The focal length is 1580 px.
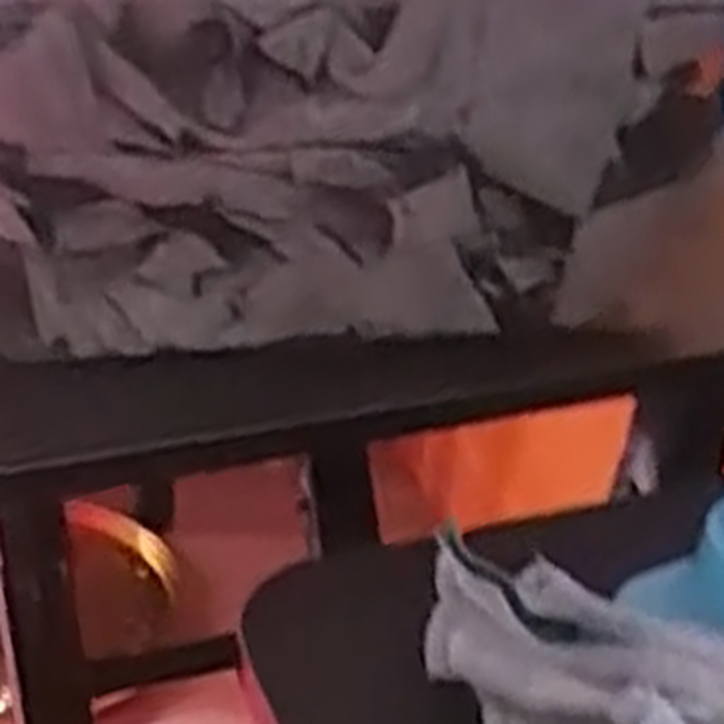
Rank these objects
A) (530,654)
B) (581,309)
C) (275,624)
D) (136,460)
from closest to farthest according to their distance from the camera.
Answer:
(530,654)
(275,624)
(136,460)
(581,309)

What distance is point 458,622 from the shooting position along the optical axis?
1.370 feet

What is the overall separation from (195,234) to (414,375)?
0.306 feet

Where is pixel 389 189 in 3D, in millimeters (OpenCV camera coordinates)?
(9, -57, 518)

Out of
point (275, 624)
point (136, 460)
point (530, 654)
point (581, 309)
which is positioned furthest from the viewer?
point (581, 309)

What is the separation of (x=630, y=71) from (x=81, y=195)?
178 millimetres

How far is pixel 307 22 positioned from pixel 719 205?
0.175 m

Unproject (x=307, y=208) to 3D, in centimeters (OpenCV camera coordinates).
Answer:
(-1.8, -5.0, 51.6)

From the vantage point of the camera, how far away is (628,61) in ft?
1.628

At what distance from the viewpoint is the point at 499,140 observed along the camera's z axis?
20.16 inches

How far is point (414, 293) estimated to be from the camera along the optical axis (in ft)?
1.820

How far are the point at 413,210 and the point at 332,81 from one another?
0.201 ft

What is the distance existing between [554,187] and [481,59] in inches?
2.66

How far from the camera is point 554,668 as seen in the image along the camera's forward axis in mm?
402

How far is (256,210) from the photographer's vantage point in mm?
510

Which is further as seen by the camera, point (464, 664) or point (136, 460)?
point (136, 460)

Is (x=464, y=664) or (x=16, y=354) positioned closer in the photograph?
(x=464, y=664)

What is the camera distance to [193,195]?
0.502 meters

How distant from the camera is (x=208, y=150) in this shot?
1.601ft

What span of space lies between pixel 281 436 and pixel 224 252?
0.064 metres

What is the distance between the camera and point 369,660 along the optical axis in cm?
46.0

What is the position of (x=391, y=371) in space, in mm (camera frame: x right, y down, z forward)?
(10, 3, 547)

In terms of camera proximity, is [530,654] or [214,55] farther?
[214,55]
